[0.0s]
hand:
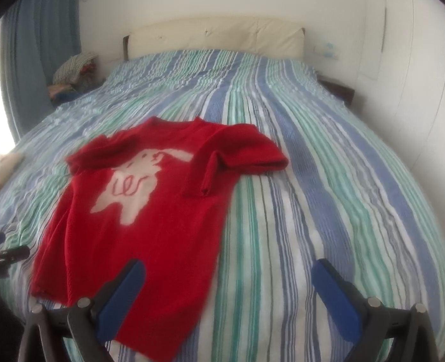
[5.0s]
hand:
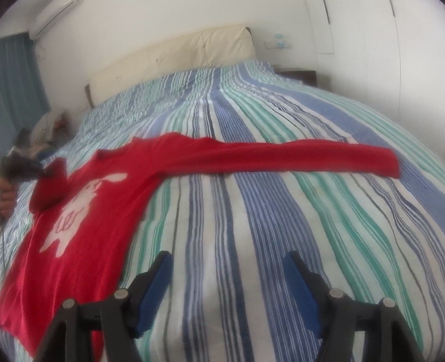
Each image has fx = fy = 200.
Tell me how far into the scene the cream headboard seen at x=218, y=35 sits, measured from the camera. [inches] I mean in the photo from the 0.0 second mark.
About 52.5in.
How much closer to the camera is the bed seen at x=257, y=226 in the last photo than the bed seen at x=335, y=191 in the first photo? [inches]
5.2in.
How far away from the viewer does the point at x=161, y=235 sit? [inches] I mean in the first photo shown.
About 9.5in.
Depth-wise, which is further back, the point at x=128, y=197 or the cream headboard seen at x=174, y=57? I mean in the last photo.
The cream headboard seen at x=174, y=57.
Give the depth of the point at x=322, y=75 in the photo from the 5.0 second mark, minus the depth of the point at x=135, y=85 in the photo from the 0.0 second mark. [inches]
16.9in.
